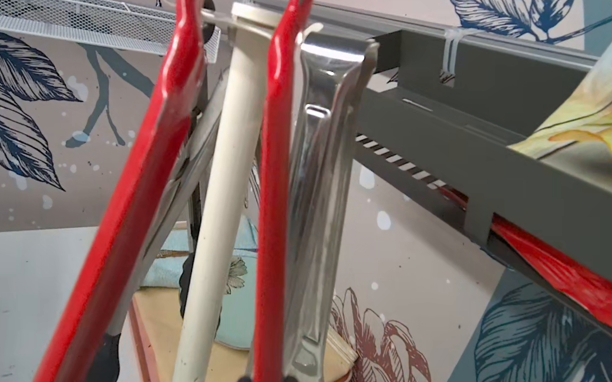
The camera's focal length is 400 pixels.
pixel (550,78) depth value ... 0.298 m
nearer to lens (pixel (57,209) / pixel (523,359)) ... Pixel (523,359)
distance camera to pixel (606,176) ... 0.189 m
